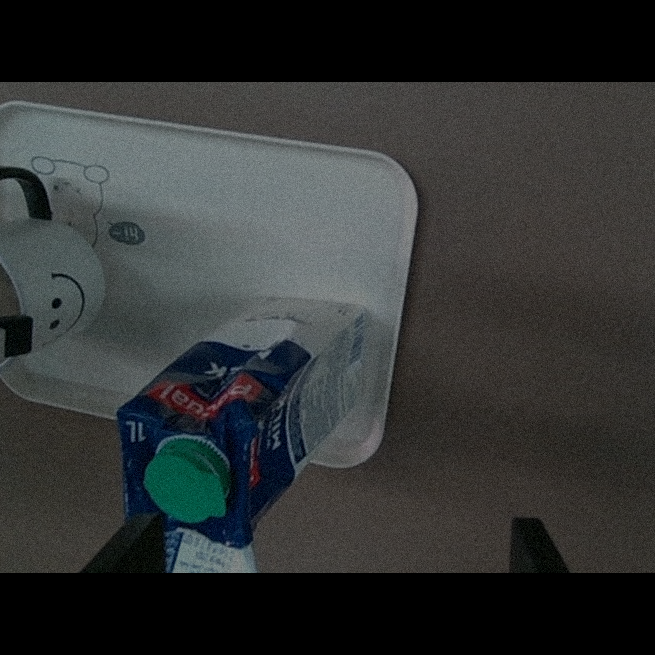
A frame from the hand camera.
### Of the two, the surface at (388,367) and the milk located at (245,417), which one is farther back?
The surface at (388,367)

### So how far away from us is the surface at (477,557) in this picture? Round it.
About 43 cm

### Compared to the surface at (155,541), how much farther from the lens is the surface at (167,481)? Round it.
About 9 cm

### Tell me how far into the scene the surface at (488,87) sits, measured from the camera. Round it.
About 35 cm

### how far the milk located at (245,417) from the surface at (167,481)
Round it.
About 4 cm

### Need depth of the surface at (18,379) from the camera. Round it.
About 49 cm

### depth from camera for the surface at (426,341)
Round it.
About 40 cm

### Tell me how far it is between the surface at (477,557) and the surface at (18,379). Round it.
About 39 cm

